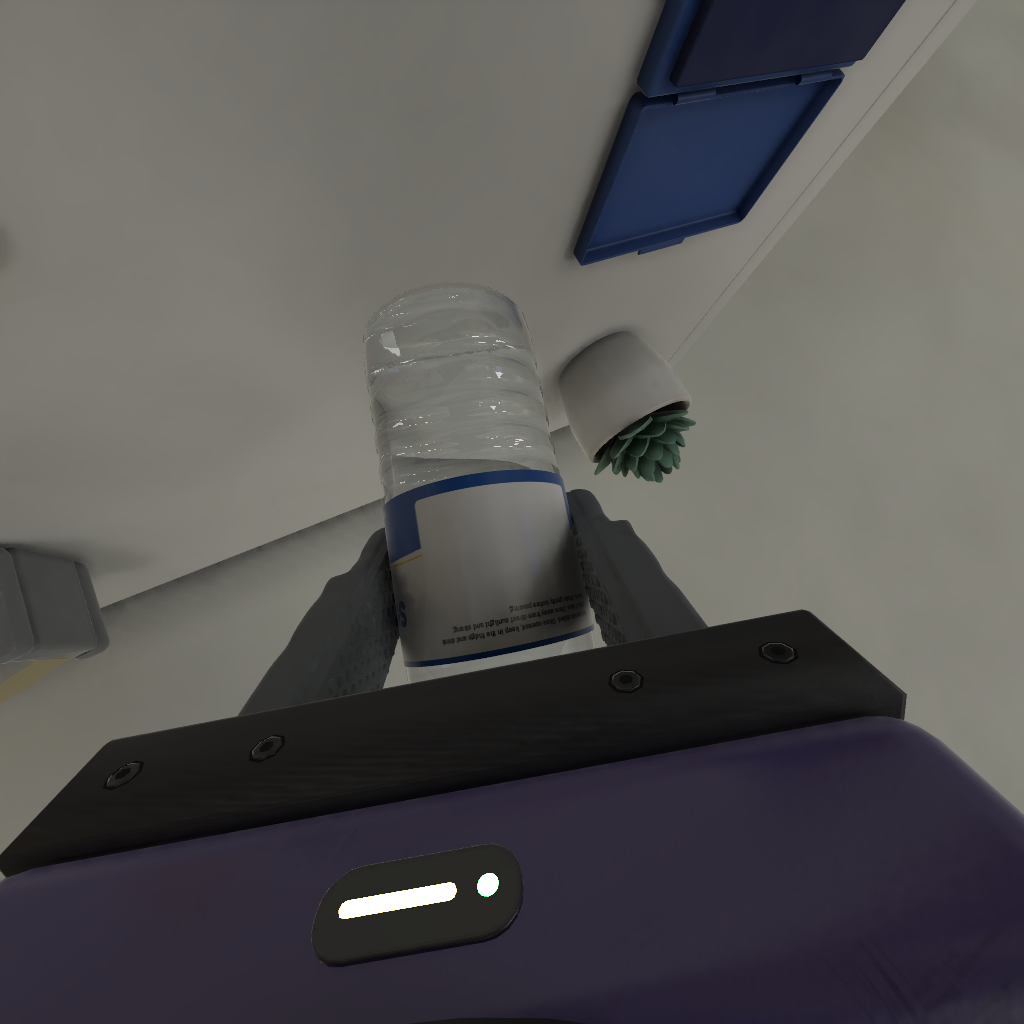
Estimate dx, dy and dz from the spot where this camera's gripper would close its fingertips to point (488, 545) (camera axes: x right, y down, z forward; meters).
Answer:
(0.003, -0.001, -0.053)

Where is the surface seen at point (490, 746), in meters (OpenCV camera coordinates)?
(-0.003, 0.029, 0.060)

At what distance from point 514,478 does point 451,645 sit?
1.93 inches

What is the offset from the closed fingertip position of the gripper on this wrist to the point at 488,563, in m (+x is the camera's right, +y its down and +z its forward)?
(0.003, 0.004, -0.054)

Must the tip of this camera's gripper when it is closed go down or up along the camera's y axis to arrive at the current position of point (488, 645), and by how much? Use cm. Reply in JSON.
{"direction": "down", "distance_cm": 2.5}

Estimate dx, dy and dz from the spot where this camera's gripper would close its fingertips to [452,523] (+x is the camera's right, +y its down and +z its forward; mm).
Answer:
(-7, -7, -52)

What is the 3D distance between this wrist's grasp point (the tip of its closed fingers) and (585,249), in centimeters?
14.7

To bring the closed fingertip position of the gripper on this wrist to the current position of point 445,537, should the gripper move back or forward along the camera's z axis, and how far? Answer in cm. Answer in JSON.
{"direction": "back", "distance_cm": 5.2}

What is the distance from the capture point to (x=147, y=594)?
372 millimetres

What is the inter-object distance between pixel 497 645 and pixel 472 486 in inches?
1.70

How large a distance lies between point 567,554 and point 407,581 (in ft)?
0.155

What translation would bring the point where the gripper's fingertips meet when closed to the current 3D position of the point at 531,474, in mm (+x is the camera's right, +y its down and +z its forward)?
(15, -21, -43)

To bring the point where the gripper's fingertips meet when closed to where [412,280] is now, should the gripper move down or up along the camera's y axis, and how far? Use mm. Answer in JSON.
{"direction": "up", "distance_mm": 108}

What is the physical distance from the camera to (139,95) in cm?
11.4

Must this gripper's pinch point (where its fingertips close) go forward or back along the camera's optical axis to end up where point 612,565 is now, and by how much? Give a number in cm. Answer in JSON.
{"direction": "back", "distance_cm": 6.6}

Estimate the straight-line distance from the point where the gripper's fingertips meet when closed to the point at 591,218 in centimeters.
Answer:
15.1

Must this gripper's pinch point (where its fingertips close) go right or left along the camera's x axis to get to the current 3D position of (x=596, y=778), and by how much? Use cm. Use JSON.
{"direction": "right", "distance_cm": 1.9}

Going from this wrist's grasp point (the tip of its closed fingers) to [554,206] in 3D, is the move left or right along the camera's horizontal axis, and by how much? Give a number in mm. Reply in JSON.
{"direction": "right", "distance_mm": 28}

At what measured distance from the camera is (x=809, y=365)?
582 millimetres

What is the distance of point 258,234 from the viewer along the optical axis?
0.157 metres
